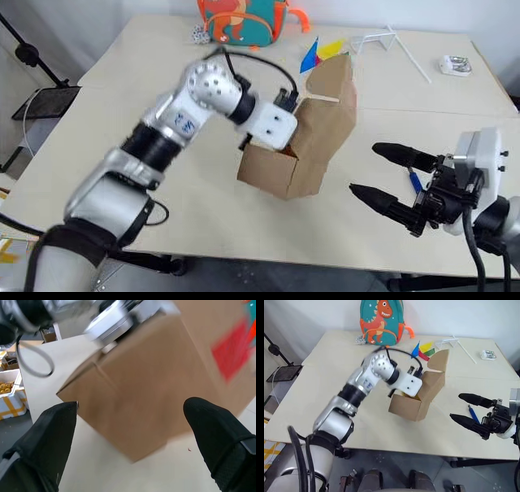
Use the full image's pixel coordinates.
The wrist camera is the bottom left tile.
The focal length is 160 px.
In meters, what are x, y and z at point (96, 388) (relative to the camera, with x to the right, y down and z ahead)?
(-0.025, -0.006, 0.135)

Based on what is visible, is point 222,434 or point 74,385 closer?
point 222,434

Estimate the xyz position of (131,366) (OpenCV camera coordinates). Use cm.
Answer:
(0.6, -2.5, 13.4)

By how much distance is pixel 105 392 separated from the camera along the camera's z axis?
0.137 meters

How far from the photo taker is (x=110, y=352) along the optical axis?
0.134 m

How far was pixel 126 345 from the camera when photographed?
13.3cm

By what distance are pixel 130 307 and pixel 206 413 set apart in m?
0.115

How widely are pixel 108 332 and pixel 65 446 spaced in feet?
0.354

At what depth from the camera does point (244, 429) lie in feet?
0.202

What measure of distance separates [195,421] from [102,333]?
0.111 metres

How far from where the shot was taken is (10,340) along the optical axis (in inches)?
10.91

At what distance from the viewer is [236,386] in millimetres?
169

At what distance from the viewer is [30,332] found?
278 mm

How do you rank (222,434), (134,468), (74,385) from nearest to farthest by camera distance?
(222,434), (74,385), (134,468)

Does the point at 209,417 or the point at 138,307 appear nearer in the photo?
the point at 209,417

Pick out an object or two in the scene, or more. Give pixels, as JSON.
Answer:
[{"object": "red tape", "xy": [232, 349]}]

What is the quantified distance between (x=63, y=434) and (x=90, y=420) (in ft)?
0.246

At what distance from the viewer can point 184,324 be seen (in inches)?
4.81
